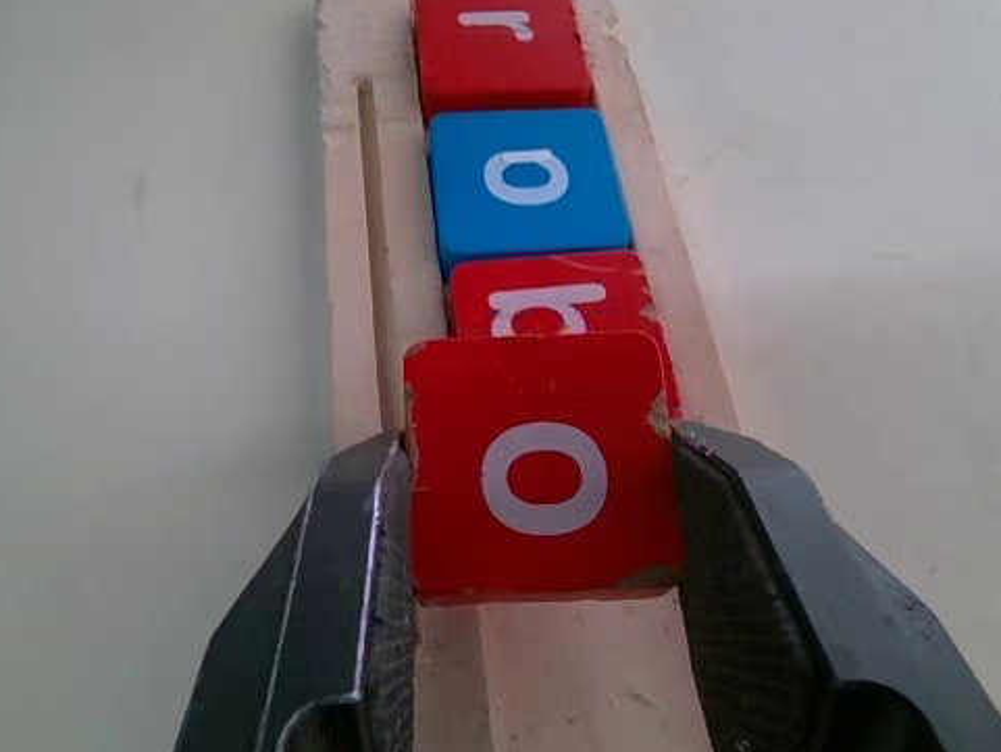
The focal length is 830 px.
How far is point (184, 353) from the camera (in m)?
0.132
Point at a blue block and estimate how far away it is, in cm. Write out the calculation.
Location: (525, 182)
Edges: (433, 195), (614, 169)
Apparent size = sqrt((614 - 433)**2 + (195 - 169)**2) = 183 px
True size ~ 3.1 cm
Depth = focal length * true size / apparent size = 830 * 3.1 / 183 = 14.1 cm
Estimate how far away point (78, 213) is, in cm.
14.5
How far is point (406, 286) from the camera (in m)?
0.132
